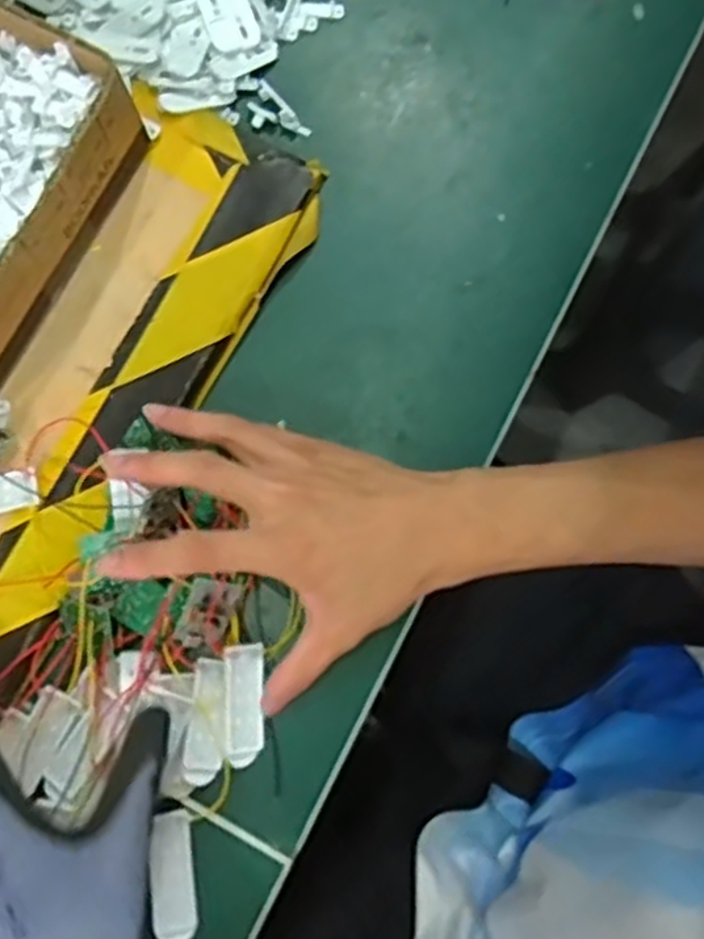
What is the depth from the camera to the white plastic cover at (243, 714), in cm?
43.4
